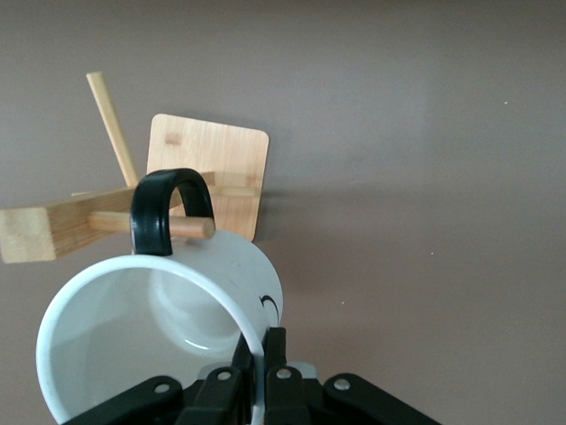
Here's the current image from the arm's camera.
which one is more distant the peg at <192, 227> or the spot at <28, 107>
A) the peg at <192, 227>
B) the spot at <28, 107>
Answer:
B
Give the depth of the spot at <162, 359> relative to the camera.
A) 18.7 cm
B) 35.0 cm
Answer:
A
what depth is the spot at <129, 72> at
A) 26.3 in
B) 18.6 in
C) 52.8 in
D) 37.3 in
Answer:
B
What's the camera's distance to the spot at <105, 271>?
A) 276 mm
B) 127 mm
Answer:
B
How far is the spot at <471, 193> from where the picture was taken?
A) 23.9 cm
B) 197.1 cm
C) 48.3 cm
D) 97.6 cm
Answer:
C
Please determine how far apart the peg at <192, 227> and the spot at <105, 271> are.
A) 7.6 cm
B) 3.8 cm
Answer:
B
